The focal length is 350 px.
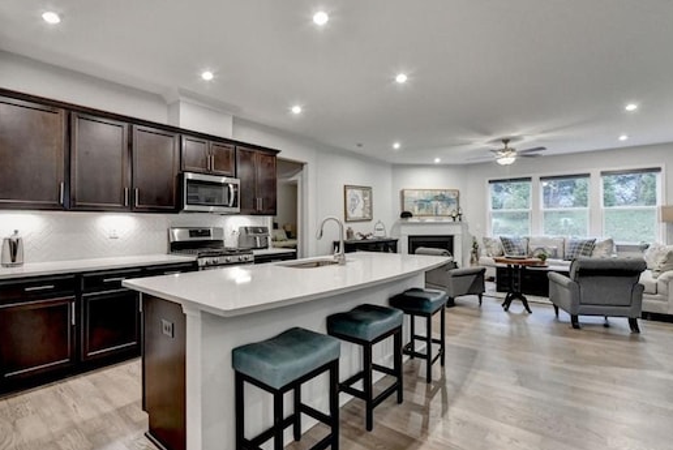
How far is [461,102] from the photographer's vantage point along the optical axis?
438cm

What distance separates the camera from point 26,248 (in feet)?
9.65

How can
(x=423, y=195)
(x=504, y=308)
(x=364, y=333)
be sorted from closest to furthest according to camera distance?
(x=364, y=333), (x=504, y=308), (x=423, y=195)

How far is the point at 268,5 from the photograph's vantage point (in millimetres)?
2360

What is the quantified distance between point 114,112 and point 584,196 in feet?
28.0

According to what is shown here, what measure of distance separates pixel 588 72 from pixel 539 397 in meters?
3.05

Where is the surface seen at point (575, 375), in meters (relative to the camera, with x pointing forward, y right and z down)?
(3.15, 2.04, 1.29)

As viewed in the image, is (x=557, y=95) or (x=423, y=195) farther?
(x=423, y=195)

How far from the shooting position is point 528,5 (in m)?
2.47

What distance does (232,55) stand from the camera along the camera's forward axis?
3.03 metres

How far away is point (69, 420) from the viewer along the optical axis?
7.17 ft

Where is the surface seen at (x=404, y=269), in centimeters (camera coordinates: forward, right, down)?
(265, 50, 33)

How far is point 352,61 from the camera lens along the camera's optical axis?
10.6 feet

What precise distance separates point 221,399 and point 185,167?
288cm

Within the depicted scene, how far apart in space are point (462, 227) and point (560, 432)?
673cm

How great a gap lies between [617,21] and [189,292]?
346 centimetres

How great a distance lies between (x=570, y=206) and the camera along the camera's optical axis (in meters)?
7.79

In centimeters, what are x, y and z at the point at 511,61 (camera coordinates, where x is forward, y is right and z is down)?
(332, 159, -149)

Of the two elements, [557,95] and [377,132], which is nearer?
[557,95]

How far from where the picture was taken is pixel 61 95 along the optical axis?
10.3 feet

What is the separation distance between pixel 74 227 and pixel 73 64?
1.53 m

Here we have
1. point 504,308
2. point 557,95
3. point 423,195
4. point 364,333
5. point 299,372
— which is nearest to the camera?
point 299,372

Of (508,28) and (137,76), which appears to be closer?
(508,28)
